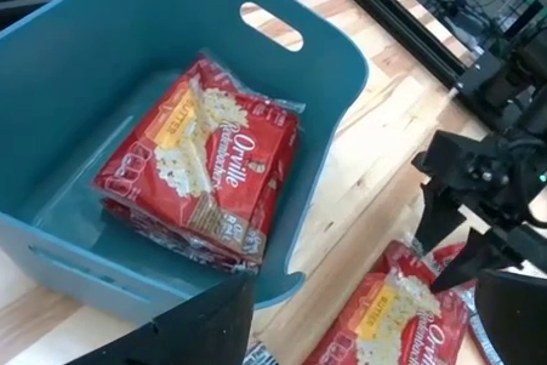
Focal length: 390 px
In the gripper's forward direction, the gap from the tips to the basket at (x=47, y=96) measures 16.0cm.
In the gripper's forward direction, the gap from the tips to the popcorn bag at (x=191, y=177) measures 17.8cm.
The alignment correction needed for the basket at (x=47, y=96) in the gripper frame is 18.7cm to the left and 4.6cm up.
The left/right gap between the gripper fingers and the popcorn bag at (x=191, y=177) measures 10.9cm to the left.
